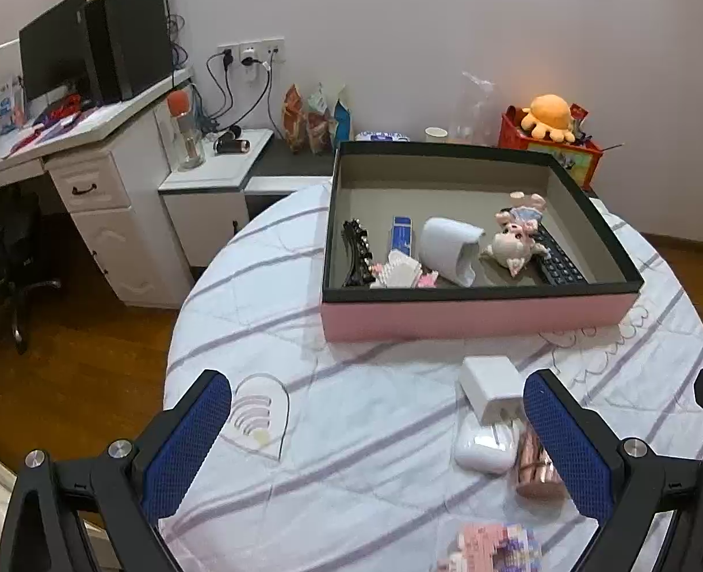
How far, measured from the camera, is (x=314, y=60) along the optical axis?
1.024 metres

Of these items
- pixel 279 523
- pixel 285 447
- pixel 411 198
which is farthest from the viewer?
pixel 411 198

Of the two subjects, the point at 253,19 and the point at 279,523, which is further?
the point at 253,19

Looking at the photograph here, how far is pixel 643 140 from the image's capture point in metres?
1.030

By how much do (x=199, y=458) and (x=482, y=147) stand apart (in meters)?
0.432

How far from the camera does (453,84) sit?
3.399 feet

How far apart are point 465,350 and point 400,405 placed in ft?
0.238

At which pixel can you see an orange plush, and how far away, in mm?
(553, 119), 903 mm

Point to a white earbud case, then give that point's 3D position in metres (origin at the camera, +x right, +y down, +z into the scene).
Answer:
(484, 444), at (0.085, 0.105, 0.204)

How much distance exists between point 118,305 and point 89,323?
0.163 m

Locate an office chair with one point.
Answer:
(9,260)

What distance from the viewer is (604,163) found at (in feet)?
3.775

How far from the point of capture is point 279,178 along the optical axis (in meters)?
1.048

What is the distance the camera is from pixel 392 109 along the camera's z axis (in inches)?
44.58

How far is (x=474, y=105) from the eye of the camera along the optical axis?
3.241ft

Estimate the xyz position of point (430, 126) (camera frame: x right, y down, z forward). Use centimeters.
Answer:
(27.7, -57.2, 116.3)

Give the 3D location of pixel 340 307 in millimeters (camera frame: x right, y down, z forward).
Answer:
(-8, 16, 254)

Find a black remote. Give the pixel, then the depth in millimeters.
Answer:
[558, 260], 309 millimeters

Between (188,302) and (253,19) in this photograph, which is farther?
(253,19)

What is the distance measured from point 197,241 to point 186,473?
1208mm

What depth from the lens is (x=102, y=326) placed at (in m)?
1.177

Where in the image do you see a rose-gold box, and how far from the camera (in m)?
(535, 468), 0.177 m

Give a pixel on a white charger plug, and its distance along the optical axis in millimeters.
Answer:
(489,387), 215 millimeters
